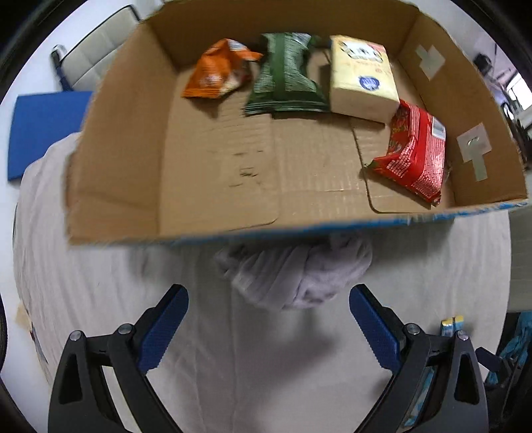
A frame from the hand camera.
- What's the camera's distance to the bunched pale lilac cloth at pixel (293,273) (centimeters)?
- 15.9 centimeters, roughly.
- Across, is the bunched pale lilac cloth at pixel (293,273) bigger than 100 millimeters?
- no
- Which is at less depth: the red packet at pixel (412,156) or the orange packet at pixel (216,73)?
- It looks like the red packet is nearer.
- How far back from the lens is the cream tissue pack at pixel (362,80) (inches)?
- Looks like 4.9 inches.
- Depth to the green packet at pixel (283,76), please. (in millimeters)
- Depth: 145 millimeters.
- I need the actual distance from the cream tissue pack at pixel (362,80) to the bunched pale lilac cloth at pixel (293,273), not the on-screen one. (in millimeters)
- It comes to 175 millimeters.
